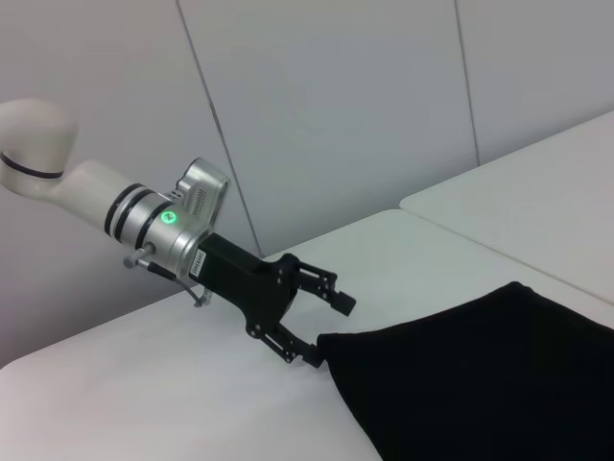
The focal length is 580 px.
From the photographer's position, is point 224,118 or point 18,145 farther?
point 224,118

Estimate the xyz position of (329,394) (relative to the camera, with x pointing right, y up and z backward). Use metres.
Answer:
(0.015, -0.144, -0.516)

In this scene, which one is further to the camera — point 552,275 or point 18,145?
point 552,275

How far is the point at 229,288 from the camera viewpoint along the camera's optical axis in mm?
502

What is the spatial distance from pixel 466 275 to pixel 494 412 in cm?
22.0

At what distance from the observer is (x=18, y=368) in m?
0.738

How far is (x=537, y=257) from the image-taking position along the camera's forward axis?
0.631 metres

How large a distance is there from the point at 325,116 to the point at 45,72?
37.8 centimetres

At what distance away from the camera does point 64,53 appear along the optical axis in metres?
0.736

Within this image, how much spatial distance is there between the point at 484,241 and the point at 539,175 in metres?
0.202

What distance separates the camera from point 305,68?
0.832 meters

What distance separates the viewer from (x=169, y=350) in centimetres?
67.0

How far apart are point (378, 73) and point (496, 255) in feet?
1.152

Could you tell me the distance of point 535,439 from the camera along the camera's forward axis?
0.407 meters

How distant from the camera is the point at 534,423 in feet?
1.382

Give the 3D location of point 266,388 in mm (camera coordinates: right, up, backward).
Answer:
(-44, -148, -551)

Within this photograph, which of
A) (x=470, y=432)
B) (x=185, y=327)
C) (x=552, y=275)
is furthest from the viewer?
(x=185, y=327)

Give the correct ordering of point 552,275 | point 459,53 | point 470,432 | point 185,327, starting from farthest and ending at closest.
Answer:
point 459,53 → point 185,327 → point 552,275 → point 470,432

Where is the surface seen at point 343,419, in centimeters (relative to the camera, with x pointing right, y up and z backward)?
(2.6, -15.4, -48.2)

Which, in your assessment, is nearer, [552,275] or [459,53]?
[552,275]

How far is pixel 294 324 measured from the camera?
0.643 meters

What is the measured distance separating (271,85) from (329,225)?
240mm

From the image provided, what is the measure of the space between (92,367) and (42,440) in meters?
0.118
